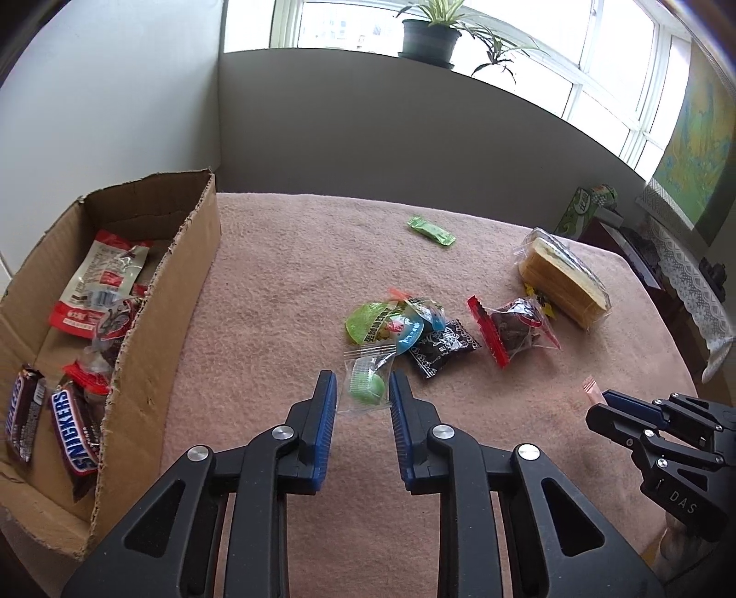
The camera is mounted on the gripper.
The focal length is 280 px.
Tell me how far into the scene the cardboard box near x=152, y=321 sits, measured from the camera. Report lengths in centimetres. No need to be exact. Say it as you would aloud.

Ten centimetres

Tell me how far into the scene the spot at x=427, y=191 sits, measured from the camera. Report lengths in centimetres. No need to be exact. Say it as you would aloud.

Seventy-four centimetres

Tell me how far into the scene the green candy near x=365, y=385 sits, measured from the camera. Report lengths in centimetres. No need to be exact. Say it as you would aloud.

Fourteen centimetres

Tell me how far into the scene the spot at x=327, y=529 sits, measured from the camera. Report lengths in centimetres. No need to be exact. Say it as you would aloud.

Ten centimetres

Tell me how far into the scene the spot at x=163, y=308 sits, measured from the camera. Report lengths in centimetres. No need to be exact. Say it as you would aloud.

Twelve centimetres

